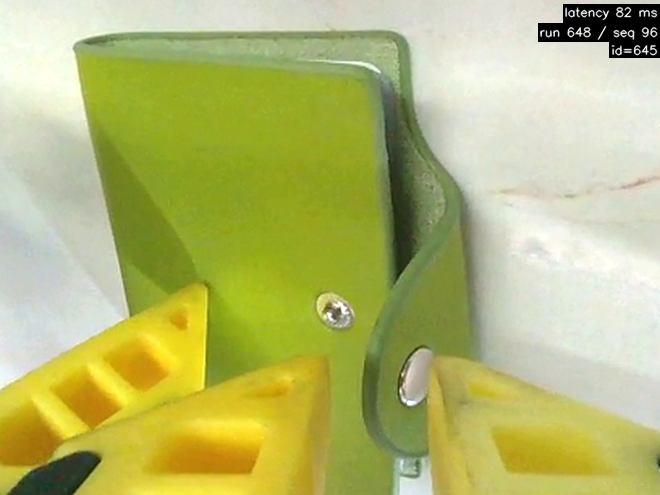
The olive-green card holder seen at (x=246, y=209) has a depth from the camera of 128 mm.
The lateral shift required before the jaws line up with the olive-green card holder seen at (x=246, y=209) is 27 mm left.
